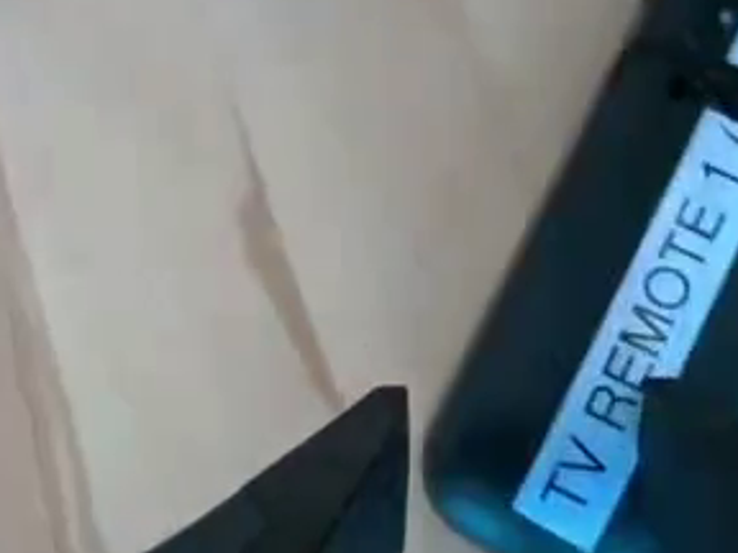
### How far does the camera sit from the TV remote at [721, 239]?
approx. 113 mm

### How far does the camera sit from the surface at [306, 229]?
approx. 142 mm

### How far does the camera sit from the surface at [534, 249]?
approx. 124 mm

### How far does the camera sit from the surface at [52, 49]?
approx. 159 mm

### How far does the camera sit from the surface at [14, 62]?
approx. 160 mm

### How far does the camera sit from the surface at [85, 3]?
approx. 160 mm

